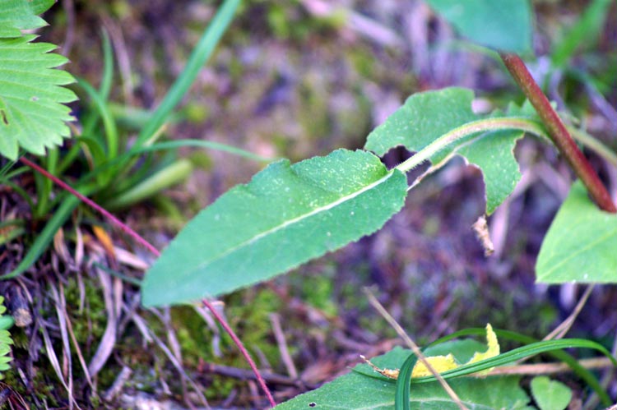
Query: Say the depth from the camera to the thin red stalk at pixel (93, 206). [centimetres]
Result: Looks like 21.6 centimetres.
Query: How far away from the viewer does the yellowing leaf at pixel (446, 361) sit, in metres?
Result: Estimated at 0.196 metres.
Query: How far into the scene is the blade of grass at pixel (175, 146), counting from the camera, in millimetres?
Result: Depth: 234 millimetres.
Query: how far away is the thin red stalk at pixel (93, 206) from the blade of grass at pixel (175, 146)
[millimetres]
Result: I'd say 34 millimetres.
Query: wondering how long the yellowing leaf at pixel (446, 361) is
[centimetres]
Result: Looks like 3.4 centimetres.
